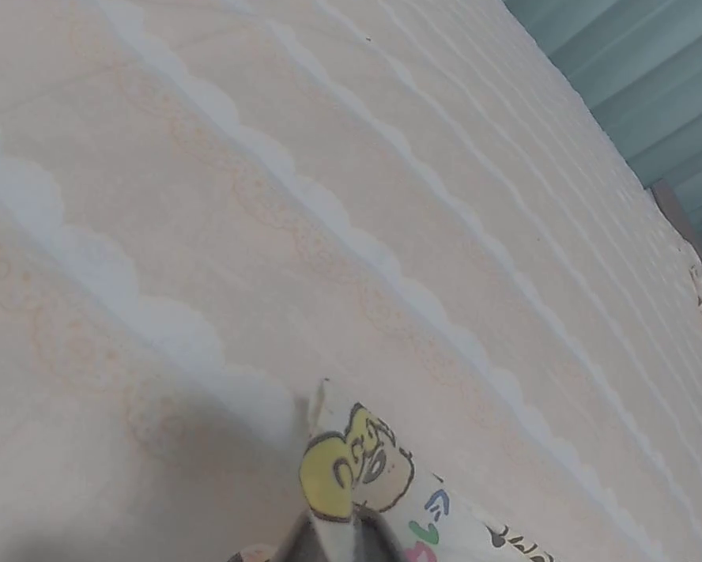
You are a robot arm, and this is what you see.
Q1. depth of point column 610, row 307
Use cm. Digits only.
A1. 31.5

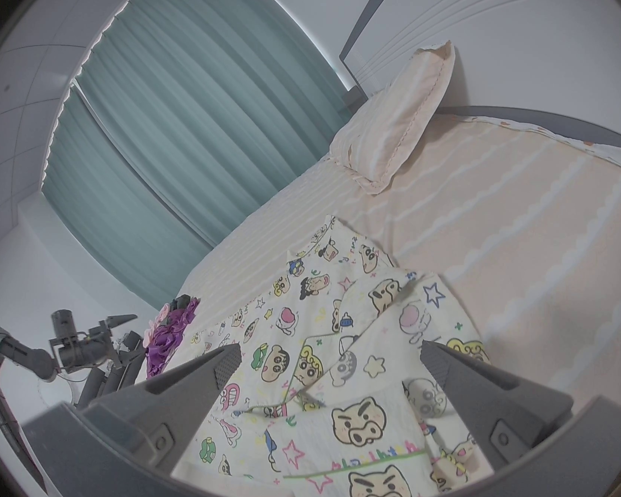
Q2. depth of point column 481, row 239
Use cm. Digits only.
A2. 17.8

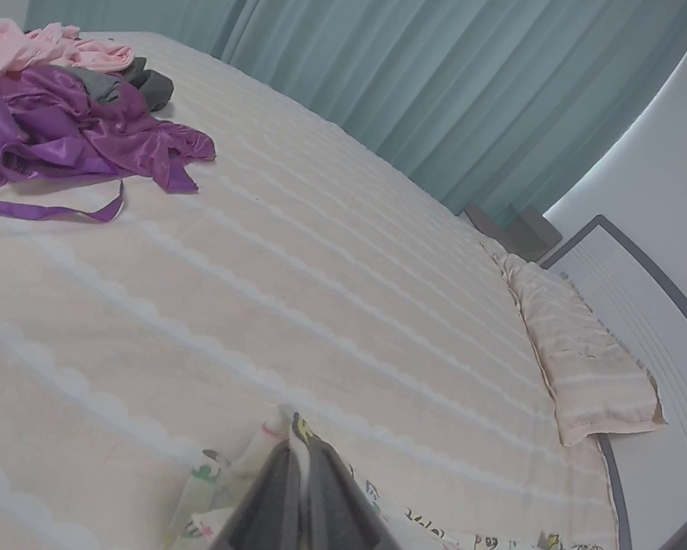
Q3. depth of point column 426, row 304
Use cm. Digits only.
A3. 45.8

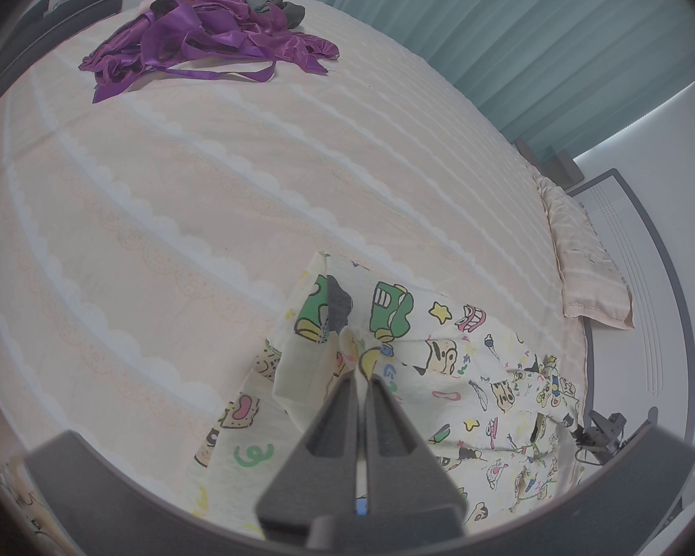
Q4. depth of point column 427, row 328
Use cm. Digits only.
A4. 15.8

